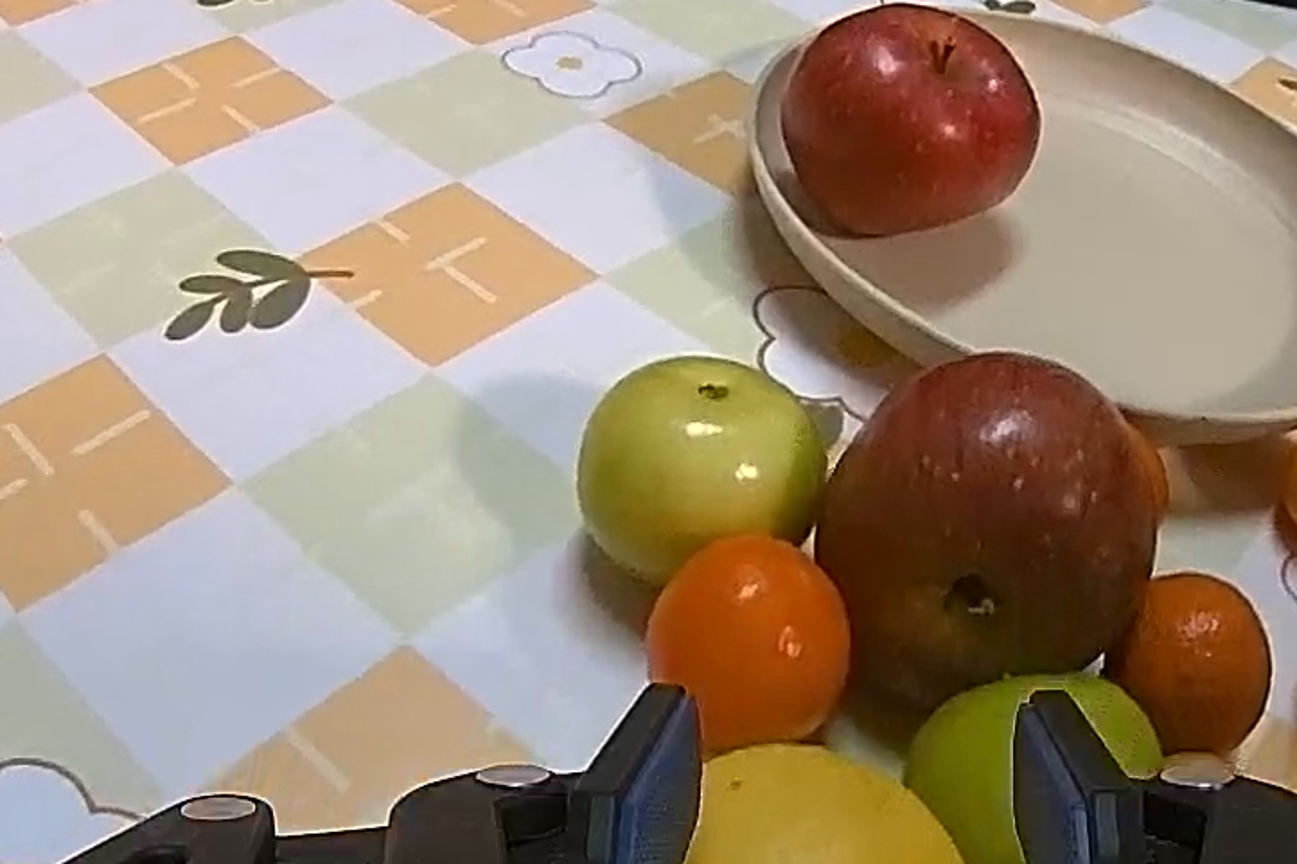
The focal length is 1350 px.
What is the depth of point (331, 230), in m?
0.331
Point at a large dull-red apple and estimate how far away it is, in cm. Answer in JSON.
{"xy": [990, 514], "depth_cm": 23.0}
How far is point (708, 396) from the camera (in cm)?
25.4
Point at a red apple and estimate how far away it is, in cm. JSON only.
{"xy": [911, 115], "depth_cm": 33.2}
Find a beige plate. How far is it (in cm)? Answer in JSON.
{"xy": [1181, 246], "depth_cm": 40.4}
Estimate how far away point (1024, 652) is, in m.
0.237
